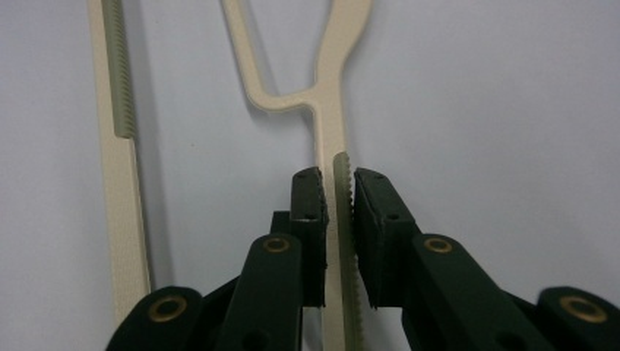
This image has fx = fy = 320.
### Is pixel column 179, row 46 nearer than 20 cm to the camera or not?
yes

### Which has the larger depth value, pixel column 101, row 275 or pixel column 231, row 40? Use a full sentence.
Between pixel column 101, row 275 and pixel column 231, row 40, the greater distance from the camera belongs to pixel column 231, row 40.

### How far does pixel column 309, row 15 lie from the point of view of this shot? Roughly is fine. Use a full sentence.
Judging by eye, pixel column 309, row 15 is 14 cm from the camera.

